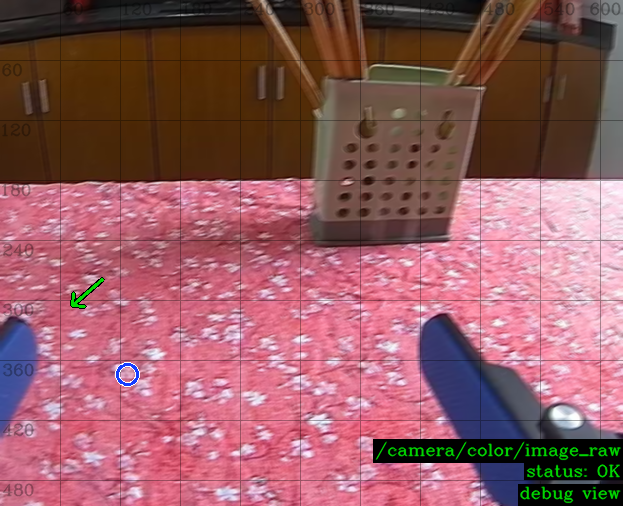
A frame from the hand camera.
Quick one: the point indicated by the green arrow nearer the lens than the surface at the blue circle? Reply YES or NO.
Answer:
NO
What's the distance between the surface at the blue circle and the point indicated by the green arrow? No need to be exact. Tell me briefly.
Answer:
0.08 meters
